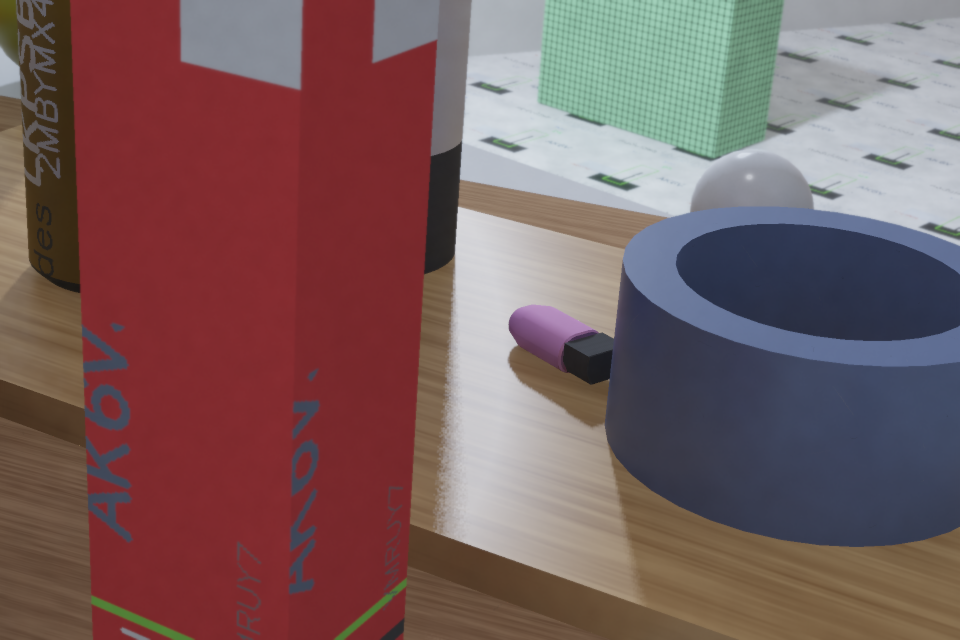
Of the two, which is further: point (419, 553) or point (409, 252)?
point (419, 553)

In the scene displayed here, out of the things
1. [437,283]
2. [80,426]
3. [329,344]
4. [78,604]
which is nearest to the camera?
[329,344]

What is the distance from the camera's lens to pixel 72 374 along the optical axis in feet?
1.48

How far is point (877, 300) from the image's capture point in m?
0.46

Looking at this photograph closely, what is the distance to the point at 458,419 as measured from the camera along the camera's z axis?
44.3cm

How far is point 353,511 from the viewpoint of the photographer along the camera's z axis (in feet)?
0.95

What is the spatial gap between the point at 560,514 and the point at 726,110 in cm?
271.2

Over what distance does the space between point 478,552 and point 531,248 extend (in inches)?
7.51

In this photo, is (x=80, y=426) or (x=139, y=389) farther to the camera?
(x=80, y=426)

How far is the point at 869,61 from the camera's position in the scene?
3.79 m

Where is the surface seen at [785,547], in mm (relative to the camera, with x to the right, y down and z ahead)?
(73, 54, 395)

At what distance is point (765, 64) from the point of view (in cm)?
309.7

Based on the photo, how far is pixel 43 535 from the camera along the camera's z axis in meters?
0.40

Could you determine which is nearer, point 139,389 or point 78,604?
point 139,389

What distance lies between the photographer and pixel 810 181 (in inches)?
117.64

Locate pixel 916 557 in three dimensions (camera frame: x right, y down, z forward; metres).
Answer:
(0.104, 0.056, 0.394)

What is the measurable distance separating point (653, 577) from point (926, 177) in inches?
110.39

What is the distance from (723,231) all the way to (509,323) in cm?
7.1

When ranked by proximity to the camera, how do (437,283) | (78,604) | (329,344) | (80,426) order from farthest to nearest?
(437,283) > (80,426) > (78,604) > (329,344)

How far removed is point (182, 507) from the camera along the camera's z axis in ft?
0.93

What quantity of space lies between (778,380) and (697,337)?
22 millimetres

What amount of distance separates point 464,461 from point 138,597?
13.9 centimetres

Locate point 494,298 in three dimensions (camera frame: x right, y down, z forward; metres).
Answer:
(0.005, -0.007, 0.519)
